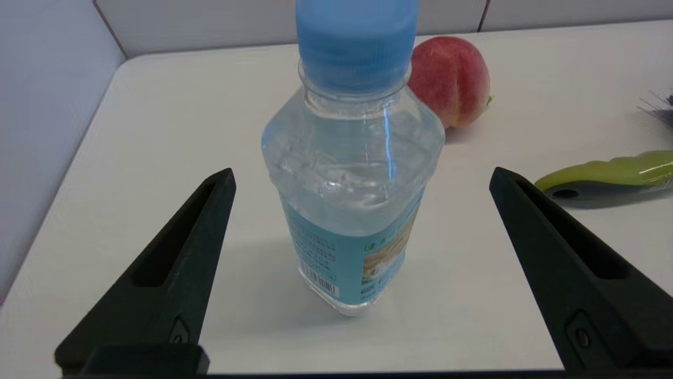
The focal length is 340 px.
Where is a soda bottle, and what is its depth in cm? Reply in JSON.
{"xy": [352, 178], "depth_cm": 11.4}
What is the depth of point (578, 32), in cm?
39.8
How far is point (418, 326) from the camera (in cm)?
20.6
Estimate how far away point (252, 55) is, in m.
0.371
